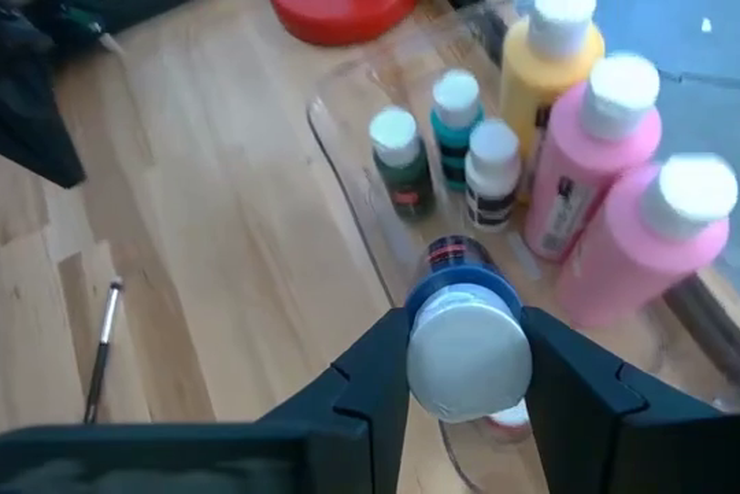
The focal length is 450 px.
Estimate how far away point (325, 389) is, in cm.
6.5
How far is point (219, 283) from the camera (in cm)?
34.4
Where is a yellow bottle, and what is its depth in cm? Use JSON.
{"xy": [555, 43], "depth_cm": 19.9}
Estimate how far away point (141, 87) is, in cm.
42.1
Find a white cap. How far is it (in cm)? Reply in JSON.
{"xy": [622, 91], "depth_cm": 17.4}
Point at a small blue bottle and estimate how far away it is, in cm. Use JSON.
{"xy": [458, 109], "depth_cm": 25.5}
